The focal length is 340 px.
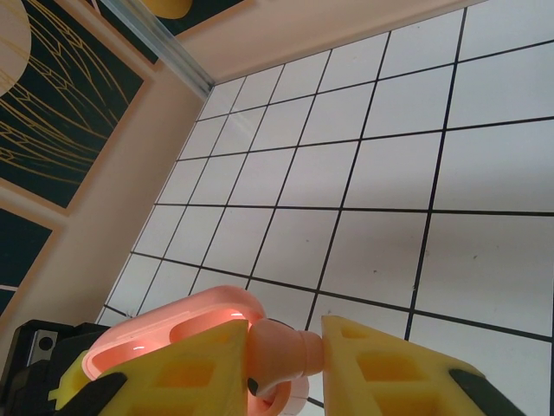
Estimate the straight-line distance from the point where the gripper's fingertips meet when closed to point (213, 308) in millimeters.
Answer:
21

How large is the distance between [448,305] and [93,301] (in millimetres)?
611

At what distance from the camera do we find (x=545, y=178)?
29.1 cm

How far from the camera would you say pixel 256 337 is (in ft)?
0.274

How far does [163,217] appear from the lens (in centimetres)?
62.0

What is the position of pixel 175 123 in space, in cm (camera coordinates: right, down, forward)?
(-23.0, -20.0, 77.3)

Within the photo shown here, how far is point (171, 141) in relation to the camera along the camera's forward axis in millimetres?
765

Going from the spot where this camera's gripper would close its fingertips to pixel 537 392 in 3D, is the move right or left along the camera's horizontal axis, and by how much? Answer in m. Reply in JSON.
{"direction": "right", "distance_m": 0.176}

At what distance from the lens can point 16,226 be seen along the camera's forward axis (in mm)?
556

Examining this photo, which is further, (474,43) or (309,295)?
(474,43)

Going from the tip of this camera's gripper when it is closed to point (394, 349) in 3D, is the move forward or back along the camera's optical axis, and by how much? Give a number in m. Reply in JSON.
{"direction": "back", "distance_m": 0.022}

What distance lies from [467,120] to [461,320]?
210mm

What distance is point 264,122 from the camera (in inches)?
22.77

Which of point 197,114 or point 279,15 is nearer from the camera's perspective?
point 279,15

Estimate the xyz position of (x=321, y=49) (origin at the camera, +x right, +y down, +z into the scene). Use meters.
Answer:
(0.078, -0.280, 0.590)

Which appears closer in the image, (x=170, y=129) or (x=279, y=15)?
(x=279, y=15)

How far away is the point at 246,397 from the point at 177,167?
640mm

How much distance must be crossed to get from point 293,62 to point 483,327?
0.521 metres

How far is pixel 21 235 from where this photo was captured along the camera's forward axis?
561 mm

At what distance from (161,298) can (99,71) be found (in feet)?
1.490

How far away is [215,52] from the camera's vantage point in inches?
28.97

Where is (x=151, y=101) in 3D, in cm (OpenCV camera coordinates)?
(-27.0, -23.5, 73.0)

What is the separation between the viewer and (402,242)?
33.8 centimetres

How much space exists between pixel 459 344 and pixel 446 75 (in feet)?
1.000

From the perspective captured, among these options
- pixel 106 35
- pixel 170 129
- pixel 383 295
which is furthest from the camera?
pixel 170 129

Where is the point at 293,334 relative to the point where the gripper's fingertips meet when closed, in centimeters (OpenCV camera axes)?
(0.2, -0.3, -0.6)

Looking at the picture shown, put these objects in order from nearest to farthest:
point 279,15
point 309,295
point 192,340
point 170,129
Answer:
1. point 192,340
2. point 309,295
3. point 279,15
4. point 170,129
